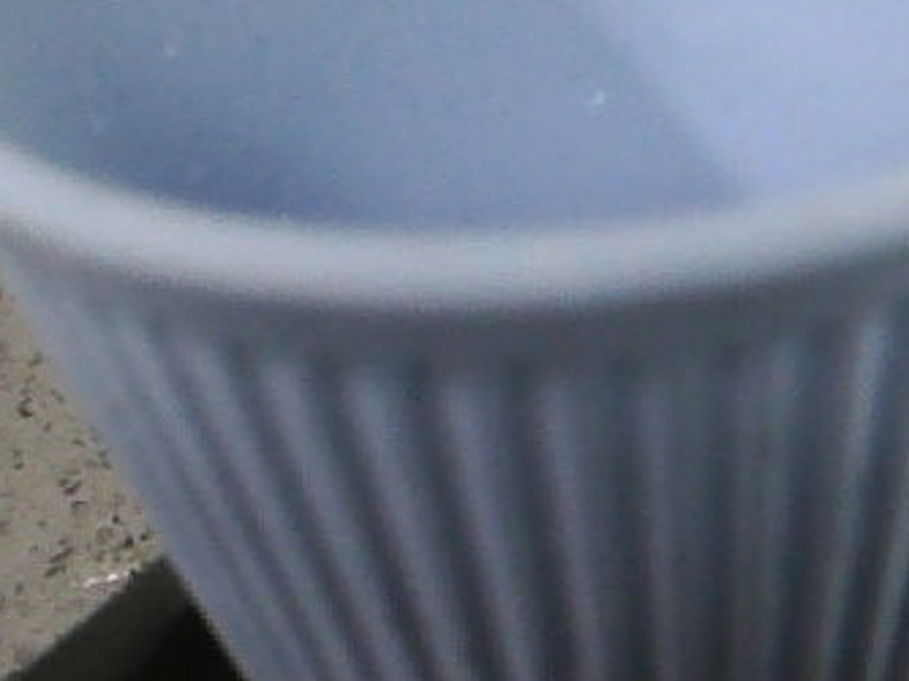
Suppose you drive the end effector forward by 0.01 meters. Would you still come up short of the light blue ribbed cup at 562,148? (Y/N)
Y

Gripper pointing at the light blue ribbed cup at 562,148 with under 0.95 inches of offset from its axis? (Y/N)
N

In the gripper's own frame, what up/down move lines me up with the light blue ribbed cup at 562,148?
up by 0.037 meters

